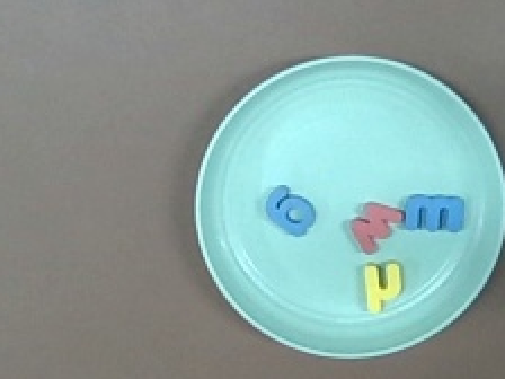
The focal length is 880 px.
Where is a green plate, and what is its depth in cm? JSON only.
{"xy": [343, 131], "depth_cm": 57.3}
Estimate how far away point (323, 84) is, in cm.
56.2
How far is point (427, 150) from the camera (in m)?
0.572
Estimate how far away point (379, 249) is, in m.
0.586
